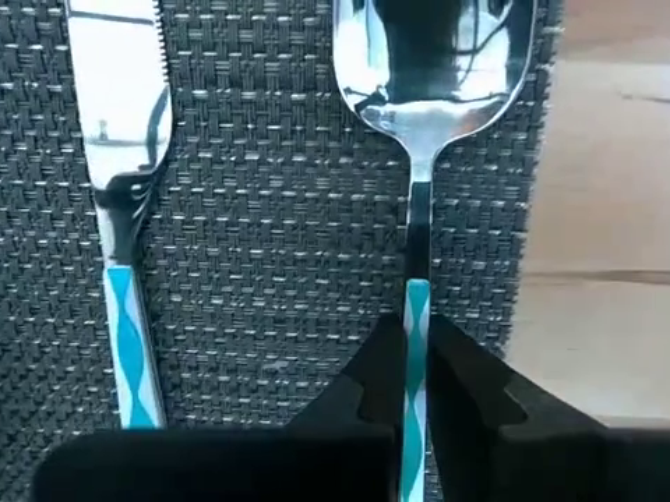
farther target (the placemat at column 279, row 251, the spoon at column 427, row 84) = the placemat
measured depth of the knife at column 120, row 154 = 11 centimeters
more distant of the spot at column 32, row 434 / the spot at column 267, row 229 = the spot at column 32, row 434
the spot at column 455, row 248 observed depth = 11 centimeters
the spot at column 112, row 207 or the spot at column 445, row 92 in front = the spot at column 445, row 92
